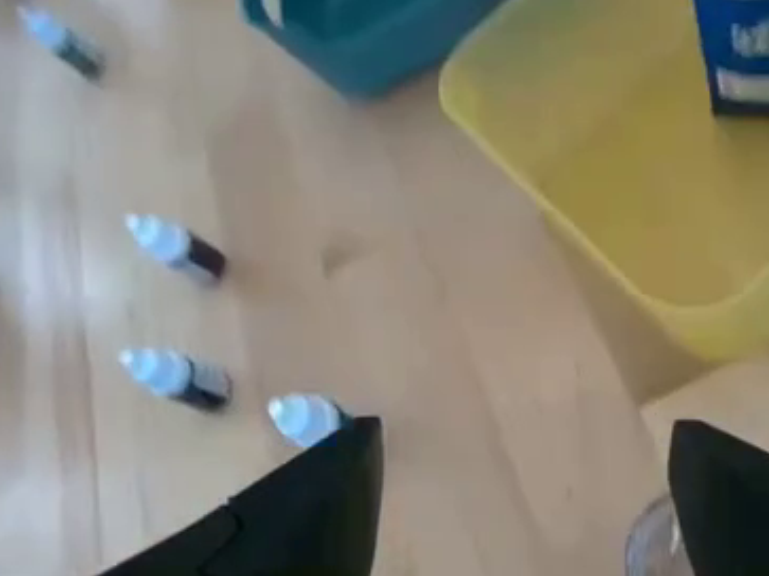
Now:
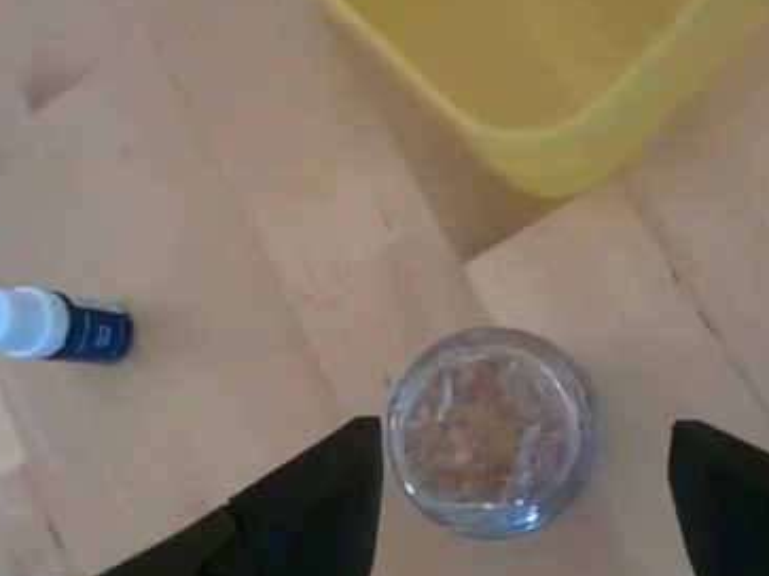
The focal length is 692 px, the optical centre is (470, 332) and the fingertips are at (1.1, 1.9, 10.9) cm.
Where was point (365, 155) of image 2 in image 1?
[566, 323]
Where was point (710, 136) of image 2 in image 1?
out of view
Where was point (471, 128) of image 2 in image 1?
[649, 303]
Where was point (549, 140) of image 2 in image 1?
[710, 315]
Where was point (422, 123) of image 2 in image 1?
[613, 300]
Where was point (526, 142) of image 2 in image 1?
[692, 316]
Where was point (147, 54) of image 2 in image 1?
[411, 241]
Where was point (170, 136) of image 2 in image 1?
[422, 299]
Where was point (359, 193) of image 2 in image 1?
[559, 350]
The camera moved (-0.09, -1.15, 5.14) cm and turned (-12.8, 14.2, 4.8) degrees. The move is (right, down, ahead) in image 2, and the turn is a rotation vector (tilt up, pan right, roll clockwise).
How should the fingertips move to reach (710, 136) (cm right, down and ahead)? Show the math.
Match in image 1: out of view, so can't triangulate
Depth: about 17.4 cm
Right of the camera = (x - centre x) * depth / focal length = (710 - 470) * 17.4 / 692 = 6.0 cm
Down from the camera = (y - centre y) * depth / focal length = (136 - 332) * 17.4 / 692 = -4.9 cm
Offset = (right, down, depth) - fingertips = (6.0, -4.9, 17.4) - (1.1, 1.9, 10.9) = (4.9, -6.8, 6.5) cm
Would closing now pinch that exact spot? no
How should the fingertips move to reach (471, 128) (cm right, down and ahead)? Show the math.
Match in image 1: (649, 303)
Lens distortion: small, but the parallax is too slight for a reliable depth
Depth: about 11.7 cm
Right of the camera = (x - centre x) * depth / focal length = (471 - 470) * 11.7 / 692 = 0.0 cm
Down from the camera = (y - centre y) * depth / focal length = (128 - 332) * 11.7 / 692 = -3.4 cm
Offset = (right, down, depth) - fingertips = (0.0, -3.4, 11.7) - (1.1, 1.9, 10.9) = (-1.1, -5.3, 0.8) cm
Would closing now pinch that exact spot? no
